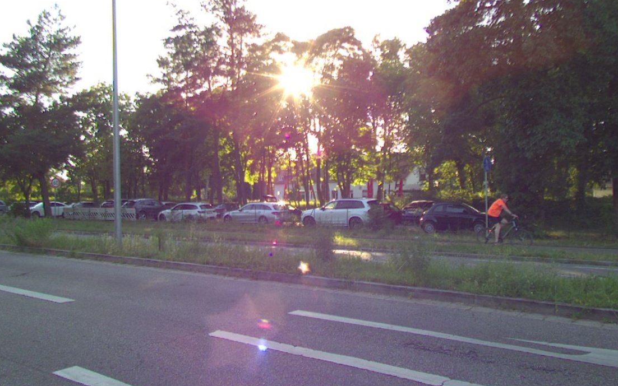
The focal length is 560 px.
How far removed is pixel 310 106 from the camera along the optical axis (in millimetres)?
48941

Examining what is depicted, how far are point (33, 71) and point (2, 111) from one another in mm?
3514

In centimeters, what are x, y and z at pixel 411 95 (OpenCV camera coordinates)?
(770, -716, 4287)

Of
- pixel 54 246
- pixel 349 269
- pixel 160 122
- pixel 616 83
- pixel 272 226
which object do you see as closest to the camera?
pixel 349 269

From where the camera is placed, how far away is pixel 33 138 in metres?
34.8

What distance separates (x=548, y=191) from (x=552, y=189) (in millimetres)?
181

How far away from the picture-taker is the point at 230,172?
60033mm

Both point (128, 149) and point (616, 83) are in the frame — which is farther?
point (128, 149)

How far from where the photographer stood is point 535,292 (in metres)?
7.49

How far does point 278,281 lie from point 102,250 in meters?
5.62

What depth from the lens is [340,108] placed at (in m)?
43.3

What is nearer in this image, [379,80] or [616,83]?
[616,83]

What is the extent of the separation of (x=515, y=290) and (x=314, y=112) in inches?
1611

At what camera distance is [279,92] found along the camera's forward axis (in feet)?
149

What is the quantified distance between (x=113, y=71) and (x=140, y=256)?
484 centimetres

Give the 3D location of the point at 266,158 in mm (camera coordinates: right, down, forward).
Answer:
(-3836, -2985, 49771)

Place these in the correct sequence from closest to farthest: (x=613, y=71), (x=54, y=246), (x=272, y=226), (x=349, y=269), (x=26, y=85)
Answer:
(x=349, y=269), (x=54, y=246), (x=613, y=71), (x=272, y=226), (x=26, y=85)

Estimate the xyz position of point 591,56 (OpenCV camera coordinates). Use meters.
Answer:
(9.31, -4.39, 19.14)

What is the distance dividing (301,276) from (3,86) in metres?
37.5

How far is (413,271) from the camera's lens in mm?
8715

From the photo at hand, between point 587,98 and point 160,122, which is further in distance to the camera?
point 160,122

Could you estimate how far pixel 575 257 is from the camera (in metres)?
16.5

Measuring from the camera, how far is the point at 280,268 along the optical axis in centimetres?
993
